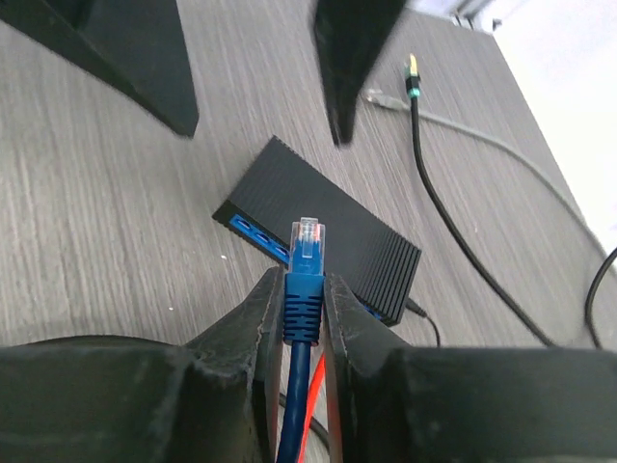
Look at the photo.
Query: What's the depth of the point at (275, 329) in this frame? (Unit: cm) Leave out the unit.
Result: 9.4
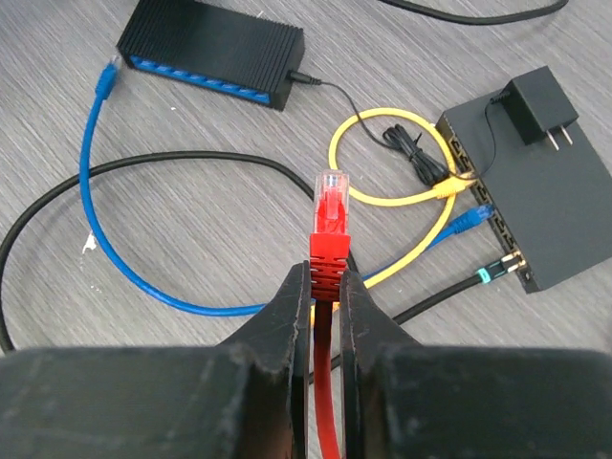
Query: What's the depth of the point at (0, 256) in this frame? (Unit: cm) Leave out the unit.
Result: 29.5
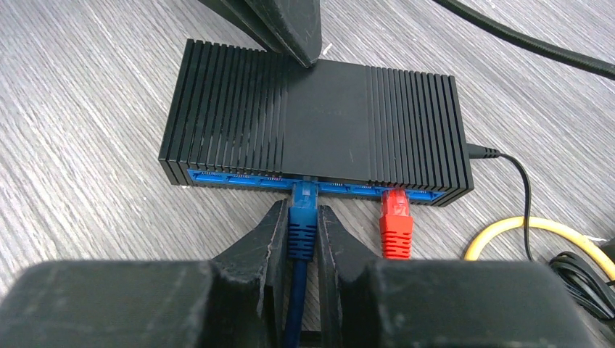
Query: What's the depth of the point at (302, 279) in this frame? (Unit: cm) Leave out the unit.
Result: 13.1
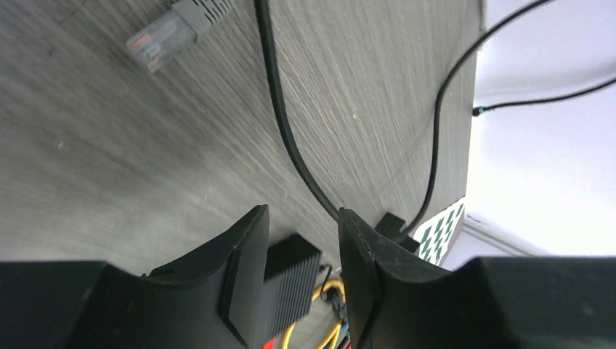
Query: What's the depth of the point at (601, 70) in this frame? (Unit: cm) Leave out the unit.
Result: 35.1
